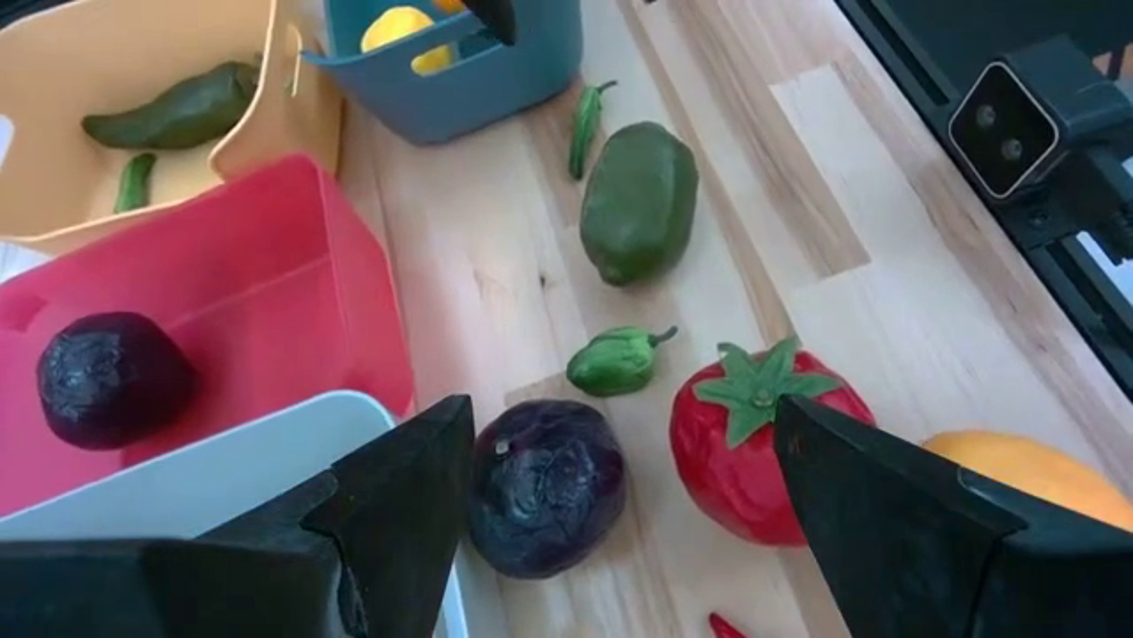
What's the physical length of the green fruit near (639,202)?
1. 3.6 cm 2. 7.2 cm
2
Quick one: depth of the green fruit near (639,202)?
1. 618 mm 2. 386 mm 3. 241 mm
3
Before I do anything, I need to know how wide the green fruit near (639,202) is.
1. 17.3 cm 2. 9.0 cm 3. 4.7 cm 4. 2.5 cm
3
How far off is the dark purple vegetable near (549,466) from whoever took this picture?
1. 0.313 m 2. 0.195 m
2
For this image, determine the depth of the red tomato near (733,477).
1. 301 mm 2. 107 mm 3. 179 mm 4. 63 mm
3
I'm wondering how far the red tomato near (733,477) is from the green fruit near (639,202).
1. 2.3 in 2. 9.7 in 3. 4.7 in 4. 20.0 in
3
